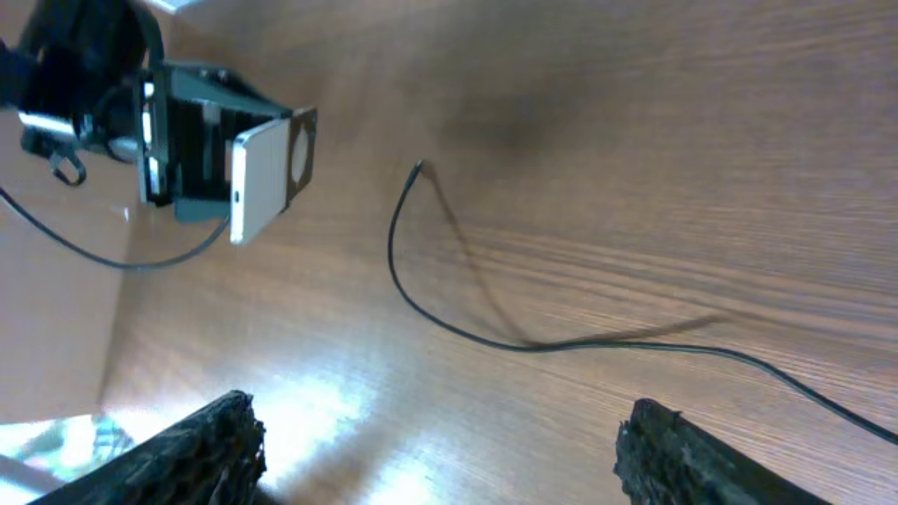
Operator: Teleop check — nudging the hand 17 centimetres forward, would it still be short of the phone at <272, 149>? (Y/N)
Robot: Y
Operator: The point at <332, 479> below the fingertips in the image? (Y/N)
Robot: Y
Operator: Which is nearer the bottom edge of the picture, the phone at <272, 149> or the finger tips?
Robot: the finger tips
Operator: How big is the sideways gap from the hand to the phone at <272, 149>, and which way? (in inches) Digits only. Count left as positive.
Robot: 4.8
